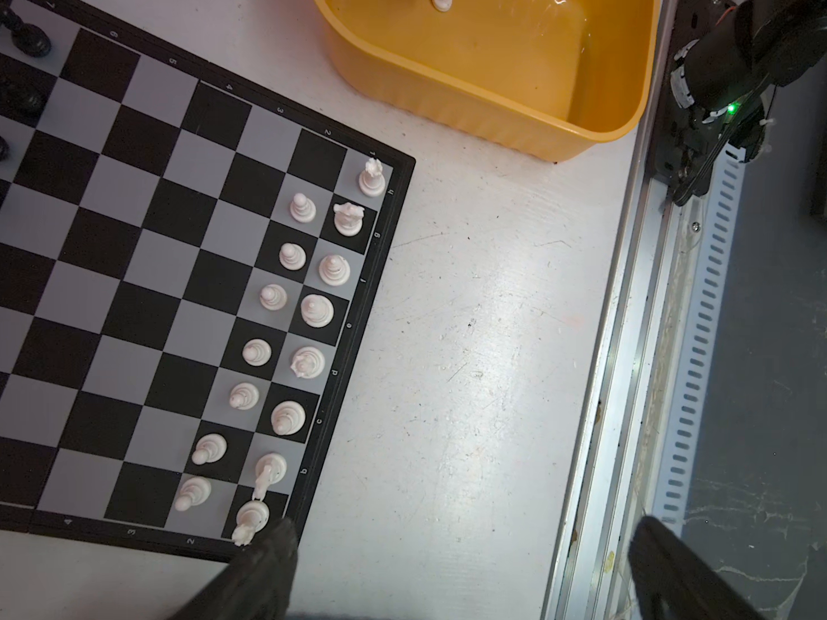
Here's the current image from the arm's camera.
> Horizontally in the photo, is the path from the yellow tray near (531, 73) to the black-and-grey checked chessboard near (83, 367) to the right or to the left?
left
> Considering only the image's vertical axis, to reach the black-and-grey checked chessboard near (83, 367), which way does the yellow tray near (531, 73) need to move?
down
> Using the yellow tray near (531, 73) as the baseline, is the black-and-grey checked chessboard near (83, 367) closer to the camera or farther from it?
closer
